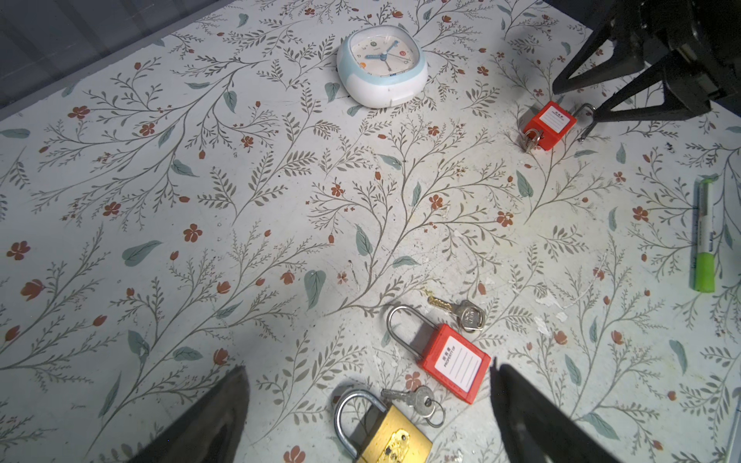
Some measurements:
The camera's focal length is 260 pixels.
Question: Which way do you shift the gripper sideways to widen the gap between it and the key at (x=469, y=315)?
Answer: left

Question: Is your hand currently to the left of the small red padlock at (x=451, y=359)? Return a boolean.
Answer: true

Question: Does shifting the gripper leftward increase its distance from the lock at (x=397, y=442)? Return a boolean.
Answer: true

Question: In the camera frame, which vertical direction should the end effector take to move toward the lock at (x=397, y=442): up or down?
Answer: down

